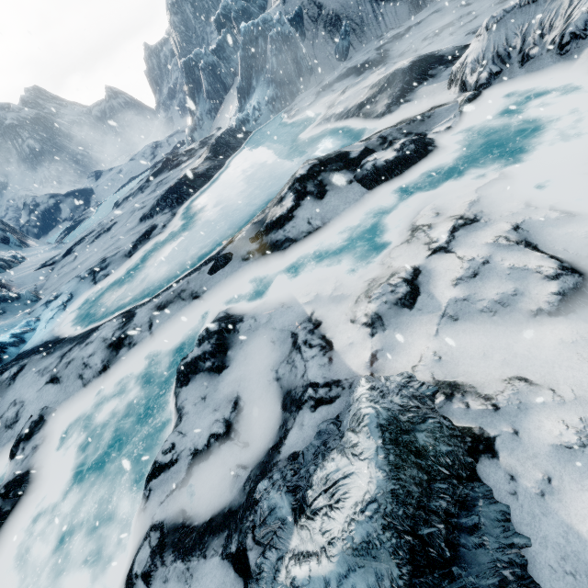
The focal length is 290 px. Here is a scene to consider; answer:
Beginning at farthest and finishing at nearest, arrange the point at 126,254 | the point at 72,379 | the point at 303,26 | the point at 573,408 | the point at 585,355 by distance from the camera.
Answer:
1. the point at 303,26
2. the point at 126,254
3. the point at 72,379
4. the point at 585,355
5. the point at 573,408

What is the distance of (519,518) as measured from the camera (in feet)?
7.46

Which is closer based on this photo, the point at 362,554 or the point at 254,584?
the point at 362,554

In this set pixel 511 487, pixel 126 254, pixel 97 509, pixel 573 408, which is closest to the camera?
pixel 511 487

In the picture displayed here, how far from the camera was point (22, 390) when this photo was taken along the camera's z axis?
8461 mm

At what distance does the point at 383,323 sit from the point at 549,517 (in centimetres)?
244

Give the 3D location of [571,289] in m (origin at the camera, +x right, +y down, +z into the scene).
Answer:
(3.17, -0.05, 3.36)

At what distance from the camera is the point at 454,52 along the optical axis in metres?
10.7

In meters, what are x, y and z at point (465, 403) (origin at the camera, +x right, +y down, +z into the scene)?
(1.72, 1.10, 2.95)

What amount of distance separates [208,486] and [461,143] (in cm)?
875

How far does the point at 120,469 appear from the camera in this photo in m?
5.30

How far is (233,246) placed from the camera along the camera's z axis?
336 inches

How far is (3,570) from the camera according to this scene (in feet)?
16.0

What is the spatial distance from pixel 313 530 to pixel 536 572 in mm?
1584

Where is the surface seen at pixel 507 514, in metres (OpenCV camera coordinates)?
(1.67, 1.72, 2.30)

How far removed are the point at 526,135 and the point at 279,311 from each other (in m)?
6.45

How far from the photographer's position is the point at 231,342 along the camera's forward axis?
221 inches

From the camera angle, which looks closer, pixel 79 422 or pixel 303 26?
pixel 79 422

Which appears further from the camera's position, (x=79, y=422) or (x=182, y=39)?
(x=182, y=39)

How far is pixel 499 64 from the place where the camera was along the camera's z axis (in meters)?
8.05

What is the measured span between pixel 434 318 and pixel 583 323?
1463 millimetres

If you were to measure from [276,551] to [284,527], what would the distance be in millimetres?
162

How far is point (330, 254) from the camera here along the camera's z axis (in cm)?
666
